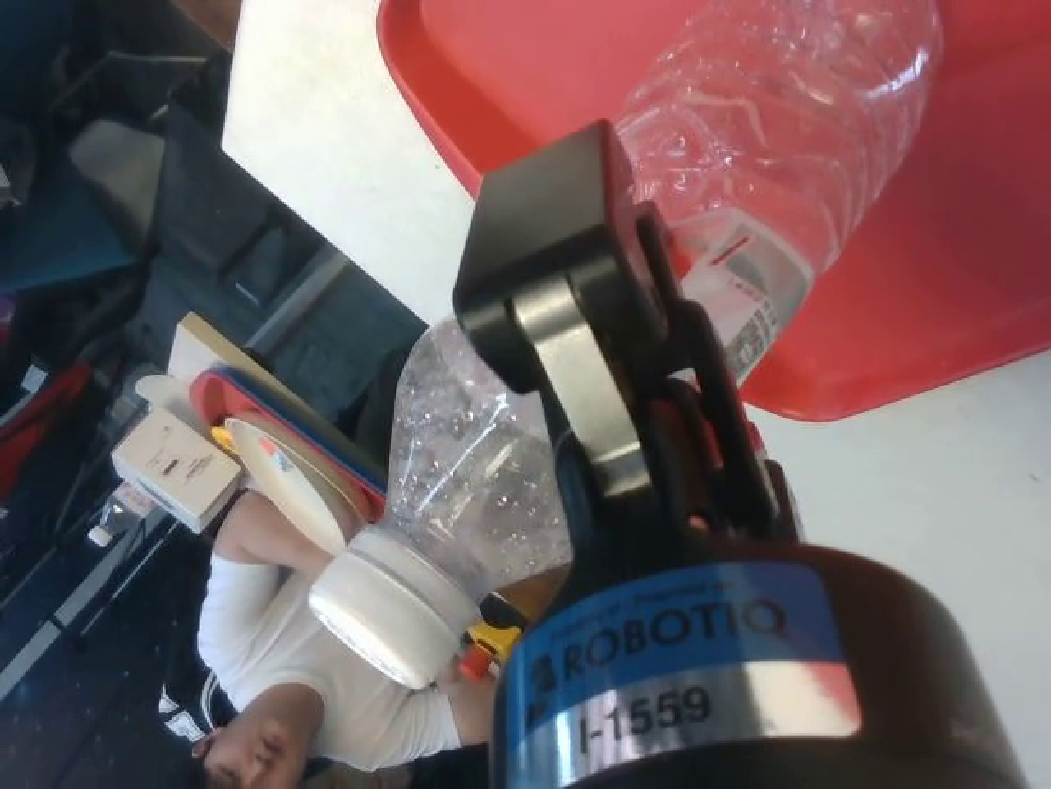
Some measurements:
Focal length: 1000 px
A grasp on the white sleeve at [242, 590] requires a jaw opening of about 0.1 m.
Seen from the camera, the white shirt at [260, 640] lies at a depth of 1.8 m.
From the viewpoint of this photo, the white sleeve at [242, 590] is 1.8 m away.
